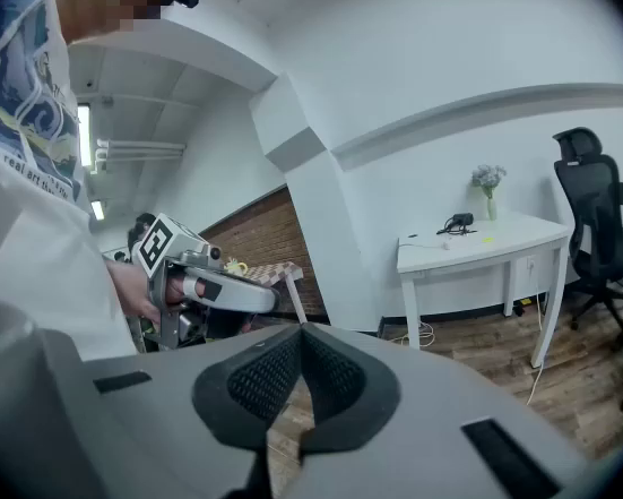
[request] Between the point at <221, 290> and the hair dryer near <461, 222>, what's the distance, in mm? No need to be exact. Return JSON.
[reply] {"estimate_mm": 1275}
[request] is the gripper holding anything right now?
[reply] nothing that i can see
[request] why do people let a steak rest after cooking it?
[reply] resting helps the meat hold onto its juices when you cut it.
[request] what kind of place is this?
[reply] a white-walled room with a wood-look floor
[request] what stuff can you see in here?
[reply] white table, flowers in a vase, black office chair, black device with a cord, checkered tablecloth, person with a gripper device
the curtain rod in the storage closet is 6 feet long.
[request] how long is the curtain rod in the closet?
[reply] the curtain rod is 6 feet long.
